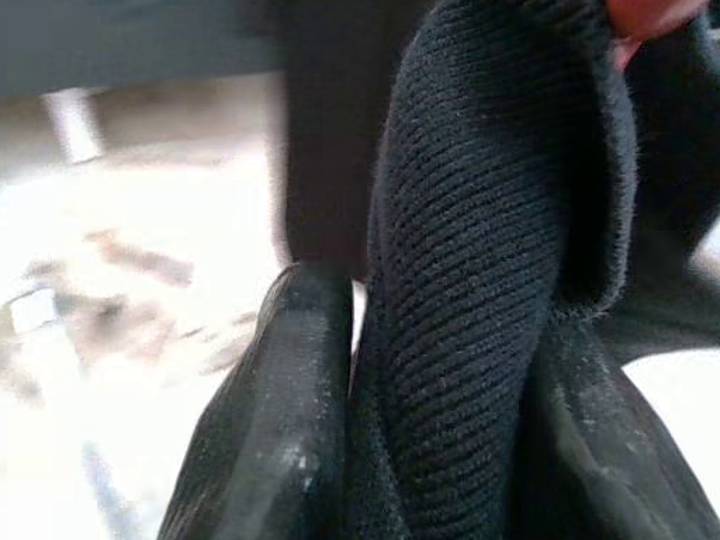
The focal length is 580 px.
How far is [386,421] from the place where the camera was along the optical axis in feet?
0.21

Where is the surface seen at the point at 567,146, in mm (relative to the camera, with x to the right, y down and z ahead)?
(23, -14, 63)

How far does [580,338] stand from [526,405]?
1.1cm

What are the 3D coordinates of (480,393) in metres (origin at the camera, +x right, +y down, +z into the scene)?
(0.013, 0.013, 0.061)

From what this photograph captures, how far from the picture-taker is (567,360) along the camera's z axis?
6.5 centimetres

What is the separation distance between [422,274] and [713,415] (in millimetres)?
969

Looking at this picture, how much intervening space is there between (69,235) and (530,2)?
1.09m

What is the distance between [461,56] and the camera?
0.209 ft

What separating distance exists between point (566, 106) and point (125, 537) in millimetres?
746

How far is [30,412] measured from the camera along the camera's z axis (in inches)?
31.84

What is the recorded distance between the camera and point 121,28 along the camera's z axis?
0.89 m

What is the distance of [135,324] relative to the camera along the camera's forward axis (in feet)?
2.96

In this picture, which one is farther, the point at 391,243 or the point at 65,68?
the point at 65,68

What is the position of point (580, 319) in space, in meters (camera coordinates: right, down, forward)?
(0.027, 0.006, 0.070)

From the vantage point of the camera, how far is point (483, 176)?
0.06 metres

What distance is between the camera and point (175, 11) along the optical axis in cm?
89.3

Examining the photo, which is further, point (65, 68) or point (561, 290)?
point (65, 68)

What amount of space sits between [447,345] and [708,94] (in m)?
0.05

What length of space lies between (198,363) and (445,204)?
851 mm

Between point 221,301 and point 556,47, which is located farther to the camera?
point 221,301

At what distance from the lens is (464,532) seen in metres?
0.06
